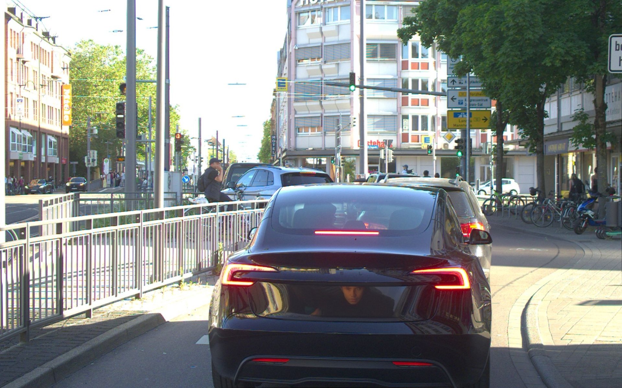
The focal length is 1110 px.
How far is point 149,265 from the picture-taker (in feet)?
38.4

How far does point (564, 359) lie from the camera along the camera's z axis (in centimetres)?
925

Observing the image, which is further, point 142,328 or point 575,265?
point 575,265

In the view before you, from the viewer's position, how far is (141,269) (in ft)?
37.7

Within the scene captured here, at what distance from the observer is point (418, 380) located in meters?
6.55

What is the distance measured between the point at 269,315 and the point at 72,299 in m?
3.35

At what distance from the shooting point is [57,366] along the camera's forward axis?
315 inches

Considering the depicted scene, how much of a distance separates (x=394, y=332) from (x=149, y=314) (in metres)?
4.78

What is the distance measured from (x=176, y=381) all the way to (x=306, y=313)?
1891 mm

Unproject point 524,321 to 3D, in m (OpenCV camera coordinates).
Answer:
(2.23, 1.36, 11.50)

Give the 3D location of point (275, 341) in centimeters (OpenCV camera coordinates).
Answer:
(-20, 89, 658)

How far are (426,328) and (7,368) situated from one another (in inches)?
123

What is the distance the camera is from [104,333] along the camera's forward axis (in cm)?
957

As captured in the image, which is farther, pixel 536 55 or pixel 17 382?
pixel 536 55

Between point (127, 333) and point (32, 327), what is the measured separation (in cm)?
103

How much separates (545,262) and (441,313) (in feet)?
41.9

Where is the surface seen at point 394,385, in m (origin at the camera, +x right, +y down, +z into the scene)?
(0.50, 1.14, 6.52)

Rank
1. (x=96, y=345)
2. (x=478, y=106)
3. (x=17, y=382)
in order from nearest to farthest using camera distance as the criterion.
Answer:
(x=17, y=382) → (x=96, y=345) → (x=478, y=106)

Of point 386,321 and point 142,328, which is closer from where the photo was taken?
point 386,321

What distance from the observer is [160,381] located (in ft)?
26.8

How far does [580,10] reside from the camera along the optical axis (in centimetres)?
2829

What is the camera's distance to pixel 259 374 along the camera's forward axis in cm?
665

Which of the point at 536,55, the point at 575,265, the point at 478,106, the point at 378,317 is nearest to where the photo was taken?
the point at 378,317
